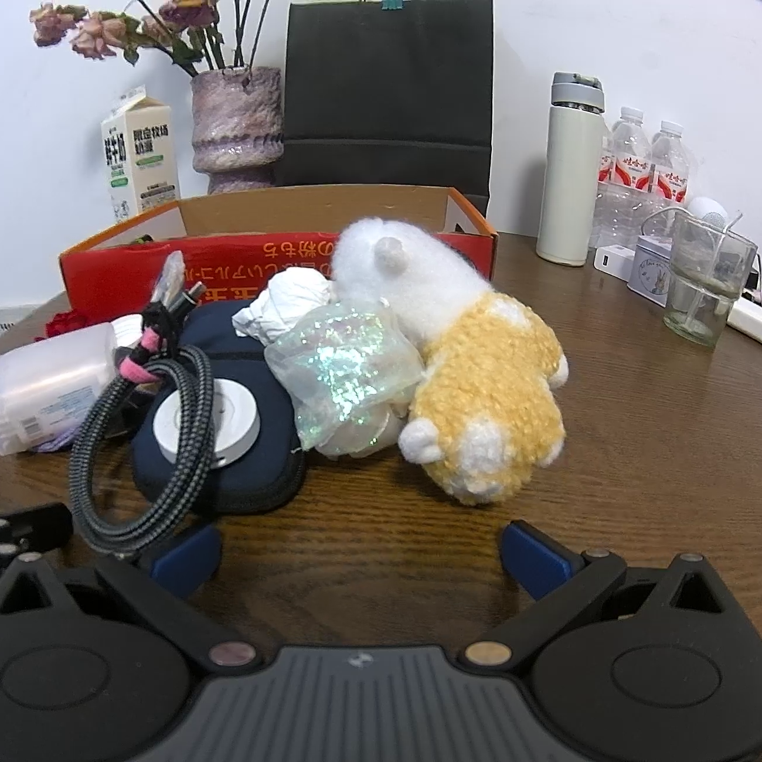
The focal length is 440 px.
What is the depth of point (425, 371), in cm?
15.7
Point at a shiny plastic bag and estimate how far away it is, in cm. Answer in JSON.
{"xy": [349, 371], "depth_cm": 14.7}
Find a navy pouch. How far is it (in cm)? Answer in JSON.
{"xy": [267, 477], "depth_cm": 15.5}
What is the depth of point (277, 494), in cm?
15.9
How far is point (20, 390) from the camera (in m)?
0.170
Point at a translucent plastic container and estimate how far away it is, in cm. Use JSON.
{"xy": [36, 390], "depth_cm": 17.3}
